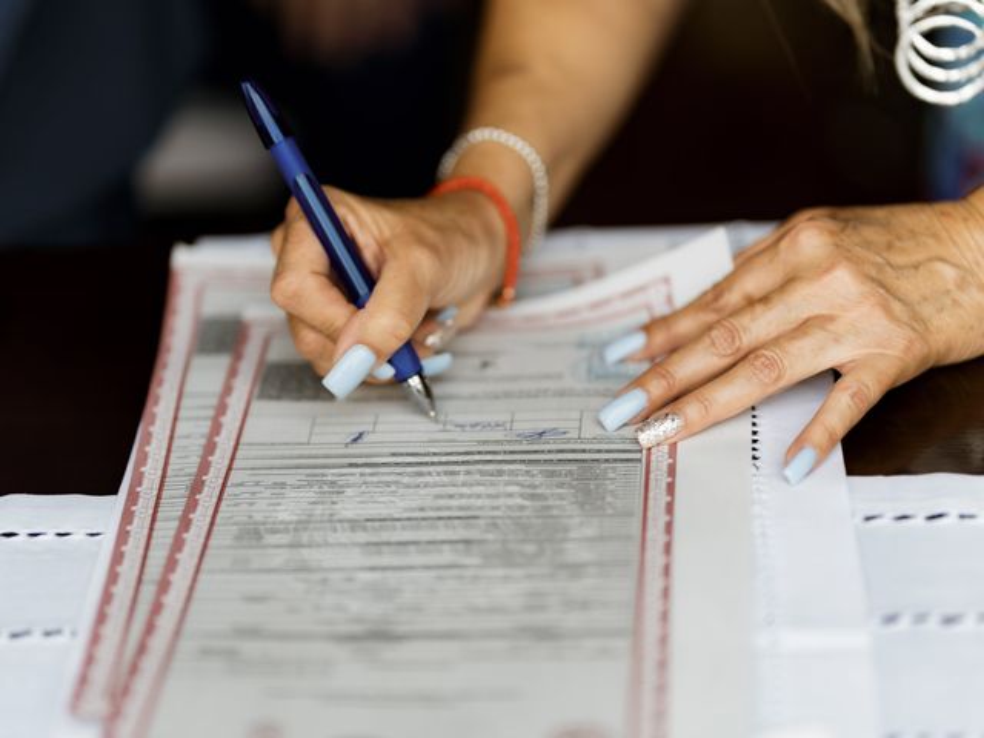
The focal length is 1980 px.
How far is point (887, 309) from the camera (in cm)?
69.7
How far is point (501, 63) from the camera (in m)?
0.872
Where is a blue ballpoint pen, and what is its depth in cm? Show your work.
Location: (329, 229)
Edge pixels: (243, 82), (434, 417)
Size in pixels = √((434 - 243)² + (417 - 82)²) = 386 px
True size ≈ 13.5 cm
Distance from the camera = focal length × true size / size in pixels = 1980 × 13.5 / 386 = 69.2 cm
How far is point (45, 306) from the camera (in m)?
0.793
